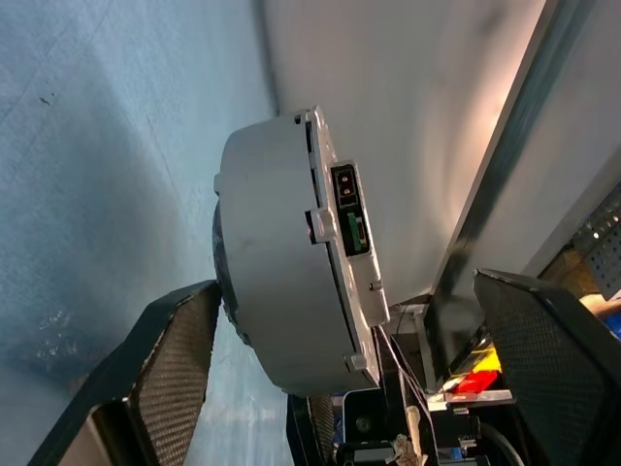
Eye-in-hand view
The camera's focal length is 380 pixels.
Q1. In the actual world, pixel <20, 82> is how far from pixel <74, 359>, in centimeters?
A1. approximately 8.4 centimeters

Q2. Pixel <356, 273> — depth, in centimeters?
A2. approximately 10.7 centimeters

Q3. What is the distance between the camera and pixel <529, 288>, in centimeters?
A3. approximately 8.0 centimeters

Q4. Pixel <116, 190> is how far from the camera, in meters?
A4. approximately 0.155 meters

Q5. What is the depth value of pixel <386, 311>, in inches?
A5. approximately 4.6 inches

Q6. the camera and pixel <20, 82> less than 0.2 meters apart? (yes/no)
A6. yes

